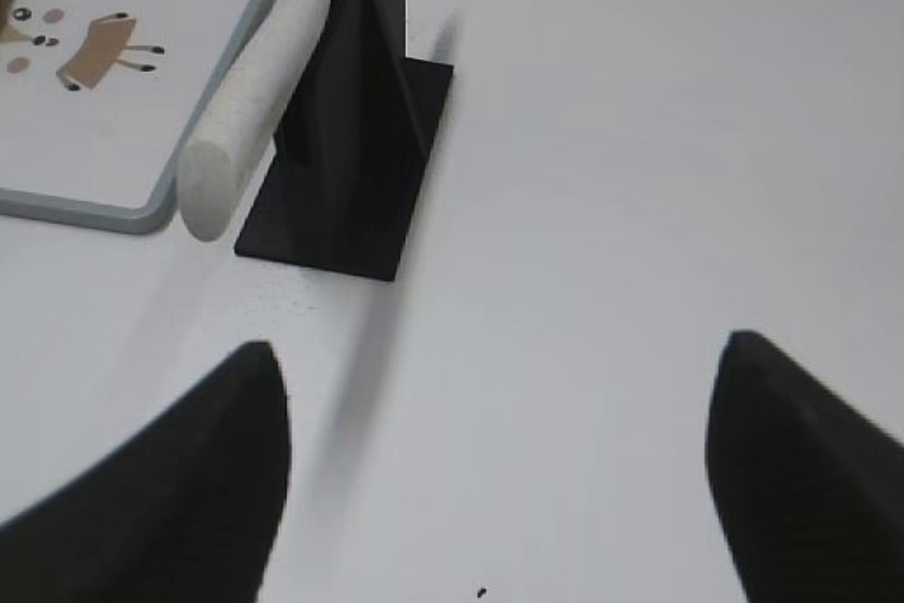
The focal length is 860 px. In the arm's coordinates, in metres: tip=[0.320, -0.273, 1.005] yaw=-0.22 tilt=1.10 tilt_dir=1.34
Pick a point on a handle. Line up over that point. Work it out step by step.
Handle: pixel (221, 156)
Where the gripper would land: below the picture
Offset right in the picture: about -0.080 m
Offset up in the picture: about 0.125 m
Picture right, in the arm's axes = (cos(yaw), sin(yaw)) = (cos(-0.22), sin(-0.22)) = (0.976, -0.218)
Picture up, in the arm's axes = (-sin(yaw), cos(yaw)) = (0.218, 0.976)
Move = offset right * picture right + offset up * picture up = -0.080 * (0.976, -0.218) + 0.125 * (0.218, 0.976) = (-0.051, 0.139) m
Goal = tip + move = (0.320, -0.273) + (-0.051, 0.139) = (0.269, -0.134) m
Length of the move = sqrt((-0.051)^2 + 0.139^2) = 0.148 m
Already lined up (within 0.02 m)? 0.148 >= 0.02, so no
